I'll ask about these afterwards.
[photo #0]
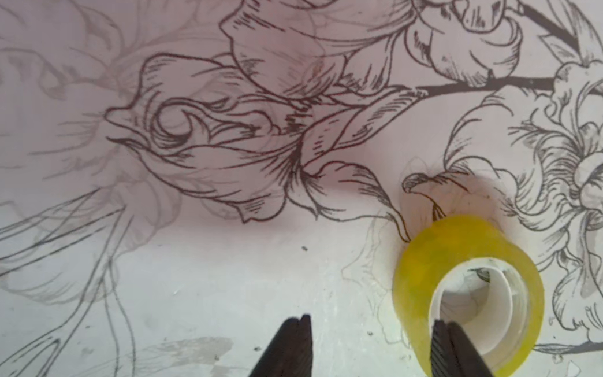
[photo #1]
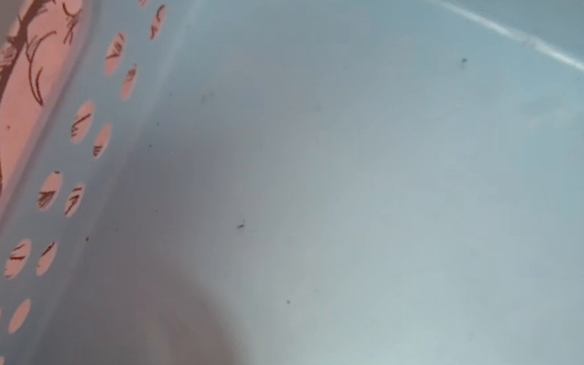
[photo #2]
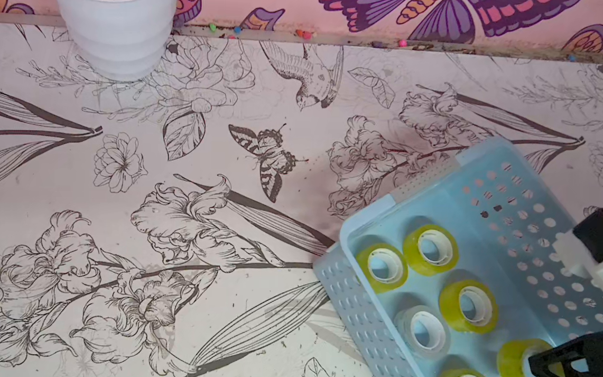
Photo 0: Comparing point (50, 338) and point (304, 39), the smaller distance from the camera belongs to point (304, 39).
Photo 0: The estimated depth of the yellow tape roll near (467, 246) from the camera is 4.5 inches.
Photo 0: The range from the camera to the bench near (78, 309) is 5.2 inches.
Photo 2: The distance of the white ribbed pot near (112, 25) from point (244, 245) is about 8.9 inches.
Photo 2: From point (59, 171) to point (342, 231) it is 11.0 inches.
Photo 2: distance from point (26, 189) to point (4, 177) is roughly 1.0 inches
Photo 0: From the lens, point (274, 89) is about 4.5 inches away.
